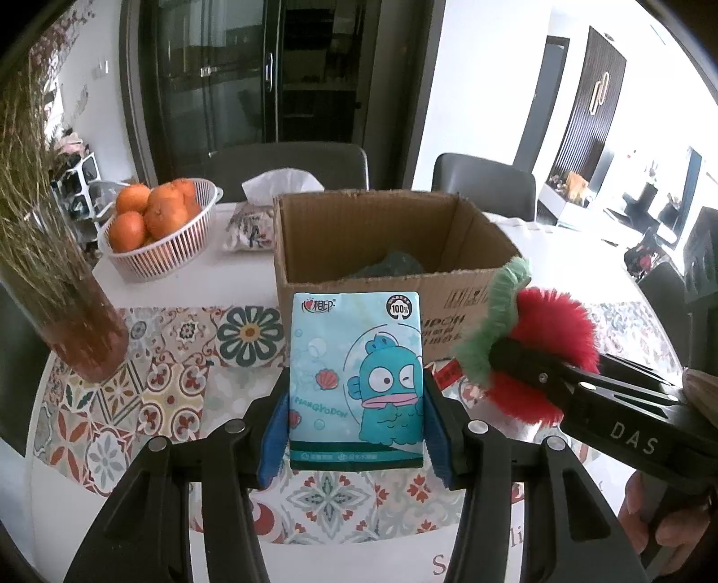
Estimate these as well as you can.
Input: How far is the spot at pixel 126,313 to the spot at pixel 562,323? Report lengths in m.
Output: 0.518 meters
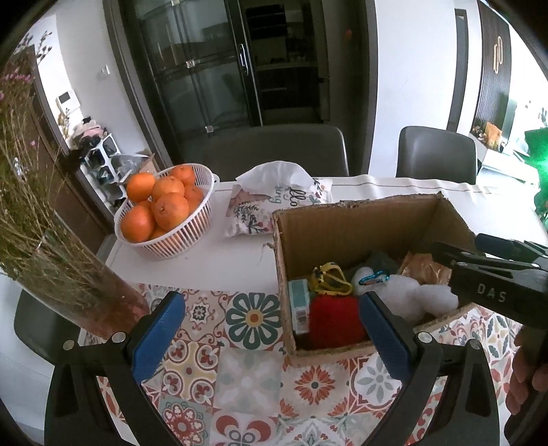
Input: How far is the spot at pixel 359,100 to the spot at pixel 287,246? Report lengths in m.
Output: 1.363 meters
